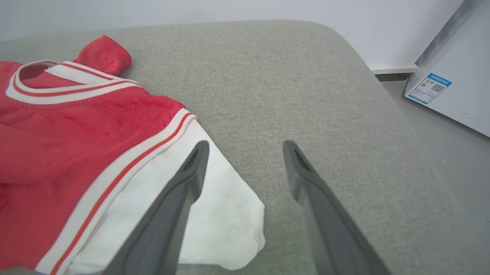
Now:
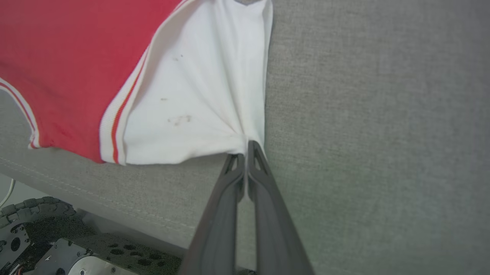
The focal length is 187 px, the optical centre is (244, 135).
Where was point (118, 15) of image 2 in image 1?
out of view
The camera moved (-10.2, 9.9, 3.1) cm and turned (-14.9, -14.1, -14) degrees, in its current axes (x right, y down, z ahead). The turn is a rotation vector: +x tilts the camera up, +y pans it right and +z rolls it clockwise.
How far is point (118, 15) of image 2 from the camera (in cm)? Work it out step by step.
Same point in image 1: out of view, so can't triangulate
Depth by eye ~ 15.9 cm
